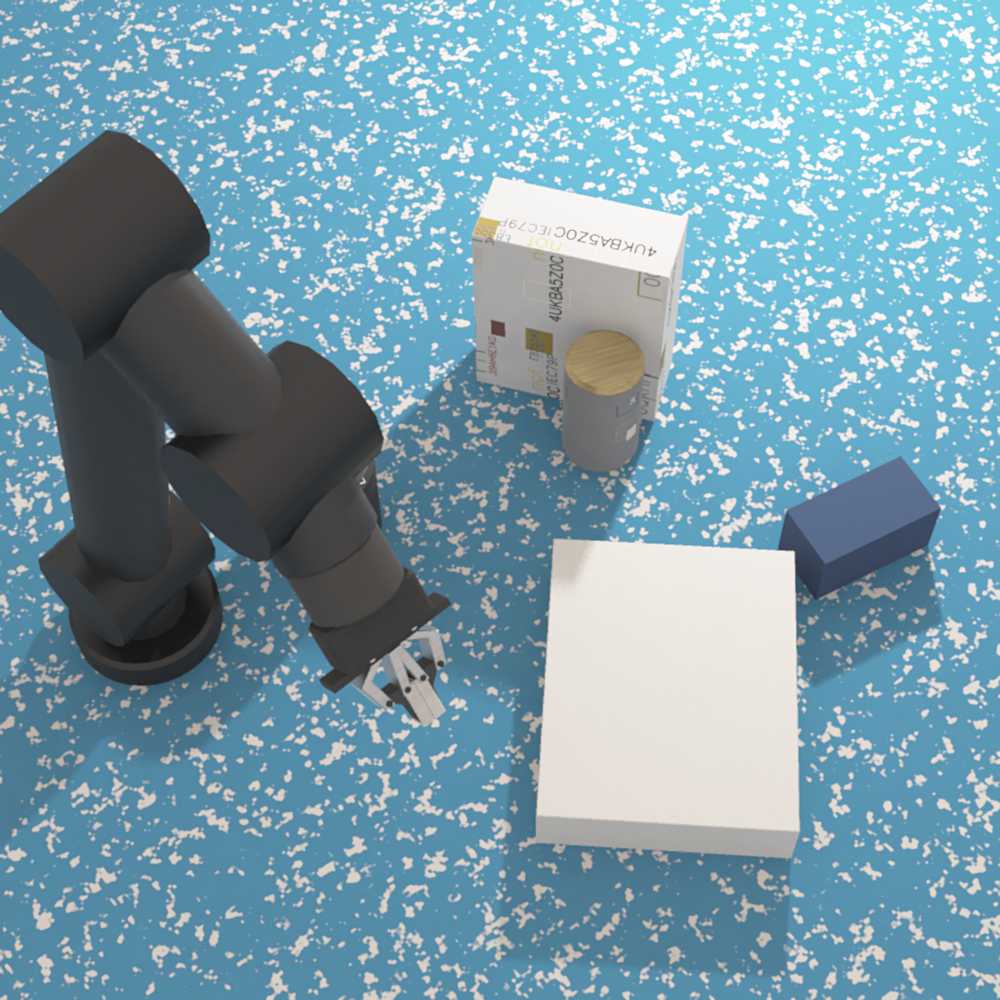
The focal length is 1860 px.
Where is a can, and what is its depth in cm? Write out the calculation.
Position in the image: (602, 400)
Edges: (563, 399), (641, 402)
Apparent span = √((641 − 563)² + (402 − 399)²) = 78 px
Actual span ≈ 6.4 cm
Depth = focal length × actual span / apparent span = 1860 × 6.4 / 78 = 152.6 cm
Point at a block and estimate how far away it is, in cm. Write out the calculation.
Position in the image: (859, 527)
Edges: (795, 557), (928, 492)
Apparent span = √((928 − 795)² + (557 − 492)²) = 148 px
Actual span ≈ 12.1 cm
Depth = focal length × actual span / apparent span = 1860 × 12.1 / 148 = 152.1 cm
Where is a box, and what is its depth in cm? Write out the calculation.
Position in the image: (670, 700)
Edges: (666, 850), (682, 546)
Apparent span = √((682 − 666)² + (850 − 546)²) = 304 px
Actual span ≈ 24.6 cm
Depth = focal length × actual span / apparent span = 1860 × 24.6 / 304 = 150.5 cm
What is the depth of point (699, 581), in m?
1.490
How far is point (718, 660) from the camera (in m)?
1.452
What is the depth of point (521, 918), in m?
1.397
